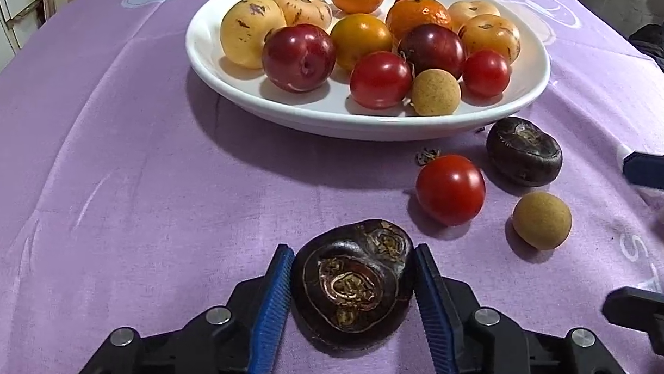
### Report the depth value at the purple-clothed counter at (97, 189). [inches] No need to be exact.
6 inches

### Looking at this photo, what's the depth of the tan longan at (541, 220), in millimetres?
127 millimetres

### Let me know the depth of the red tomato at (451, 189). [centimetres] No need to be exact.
13 centimetres

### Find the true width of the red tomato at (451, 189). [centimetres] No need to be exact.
3 centimetres

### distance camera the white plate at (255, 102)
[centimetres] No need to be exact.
14 centimetres

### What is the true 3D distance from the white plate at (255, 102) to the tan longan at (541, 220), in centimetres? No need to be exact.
13 centimetres

